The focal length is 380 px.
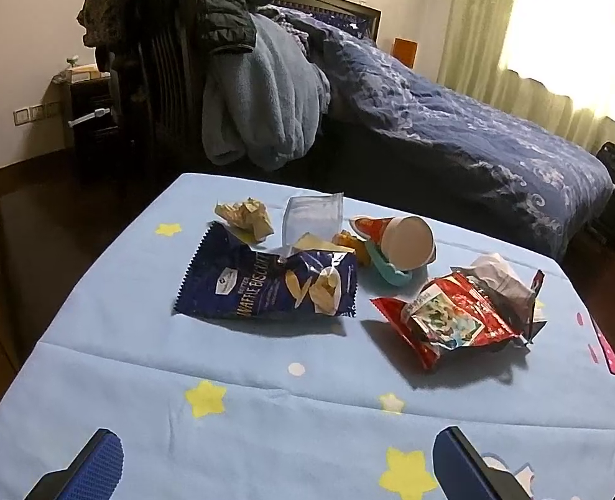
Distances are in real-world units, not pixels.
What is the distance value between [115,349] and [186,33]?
2.189 feet

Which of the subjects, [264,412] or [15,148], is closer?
[264,412]

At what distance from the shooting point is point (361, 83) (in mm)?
898

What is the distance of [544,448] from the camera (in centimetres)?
21.8

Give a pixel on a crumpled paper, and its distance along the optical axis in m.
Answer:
[246, 216], 0.371 m

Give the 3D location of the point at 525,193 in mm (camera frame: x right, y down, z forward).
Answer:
(439, -133, 681)

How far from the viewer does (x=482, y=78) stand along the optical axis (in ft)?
9.774

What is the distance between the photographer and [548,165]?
0.774 meters

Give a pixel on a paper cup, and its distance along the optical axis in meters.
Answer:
[400,240], 0.343 meters

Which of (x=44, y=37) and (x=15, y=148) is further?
(x=15, y=148)

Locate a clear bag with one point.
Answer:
[311,216]

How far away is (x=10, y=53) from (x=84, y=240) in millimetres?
1196

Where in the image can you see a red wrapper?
(456, 318)

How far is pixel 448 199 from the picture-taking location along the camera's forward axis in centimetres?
79.2

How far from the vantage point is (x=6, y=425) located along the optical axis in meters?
0.162

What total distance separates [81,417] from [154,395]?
0.049 meters

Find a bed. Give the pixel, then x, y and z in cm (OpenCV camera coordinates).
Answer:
[469,132], at (39.6, -30.3, 85.3)

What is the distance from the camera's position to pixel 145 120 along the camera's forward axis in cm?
115.4

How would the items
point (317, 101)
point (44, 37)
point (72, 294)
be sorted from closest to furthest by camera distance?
point (72, 294)
point (317, 101)
point (44, 37)

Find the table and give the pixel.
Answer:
(220, 492)

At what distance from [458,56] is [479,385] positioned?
12.040 ft

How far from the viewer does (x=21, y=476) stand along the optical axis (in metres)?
0.139

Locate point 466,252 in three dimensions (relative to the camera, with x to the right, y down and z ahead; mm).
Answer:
(198, -3, 449)
